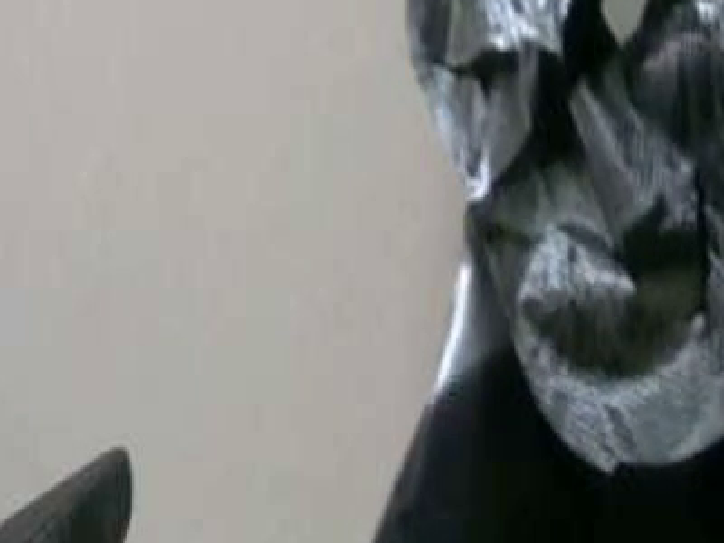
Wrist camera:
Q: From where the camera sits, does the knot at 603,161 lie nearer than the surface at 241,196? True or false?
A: true
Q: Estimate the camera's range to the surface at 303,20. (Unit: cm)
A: 21.3 cm
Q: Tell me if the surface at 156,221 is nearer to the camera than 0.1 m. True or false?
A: false
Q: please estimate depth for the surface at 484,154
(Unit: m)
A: 0.137 m
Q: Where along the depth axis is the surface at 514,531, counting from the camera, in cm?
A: 12.5 cm
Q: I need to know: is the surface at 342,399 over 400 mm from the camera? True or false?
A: false
